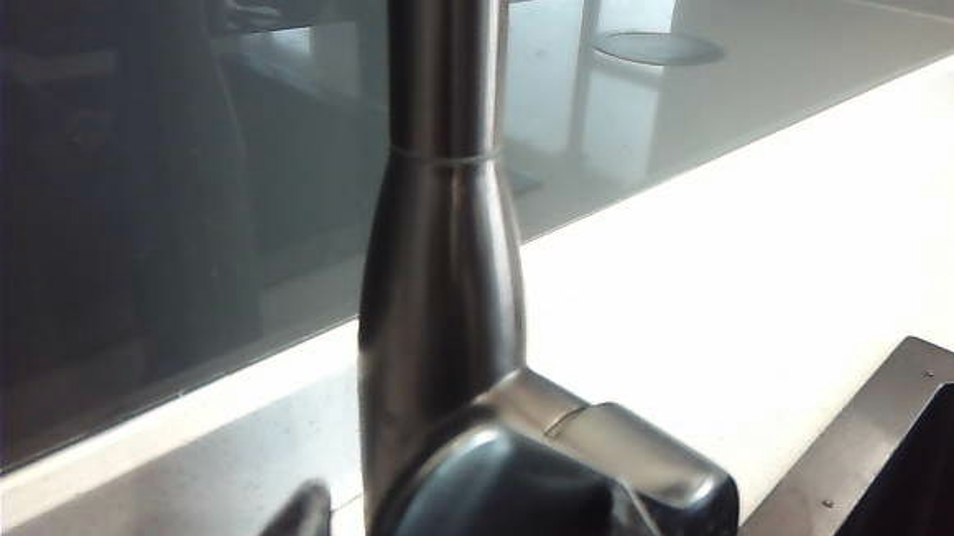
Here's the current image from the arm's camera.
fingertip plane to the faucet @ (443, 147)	0.08 m.
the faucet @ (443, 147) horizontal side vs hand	Left.
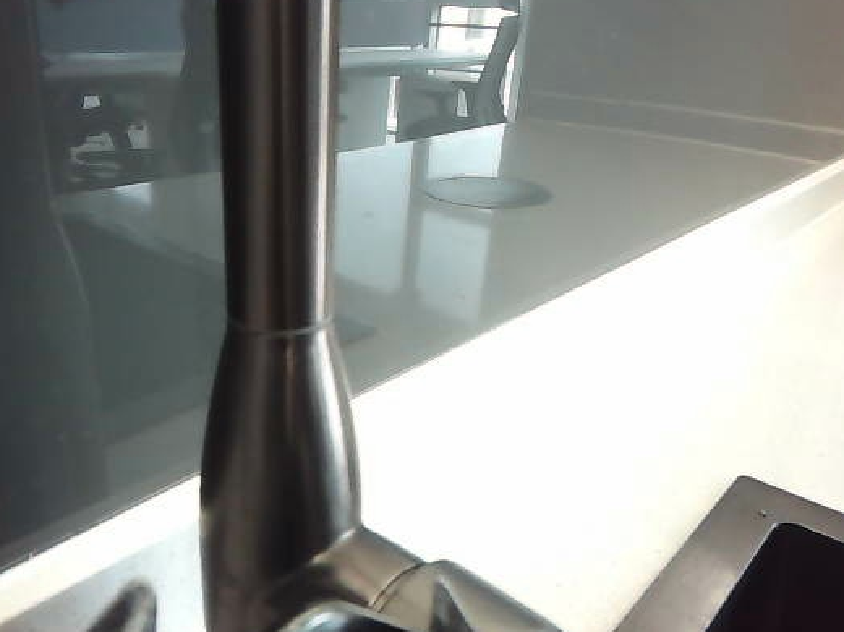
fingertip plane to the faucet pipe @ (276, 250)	0.08 m.
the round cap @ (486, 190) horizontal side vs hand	Right.
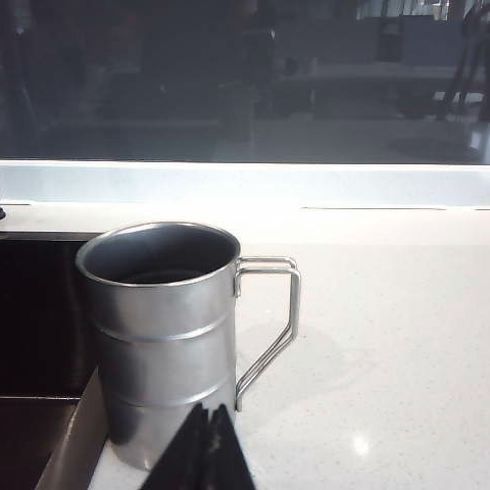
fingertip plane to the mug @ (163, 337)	0.08 m.
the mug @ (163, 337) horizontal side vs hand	Left.
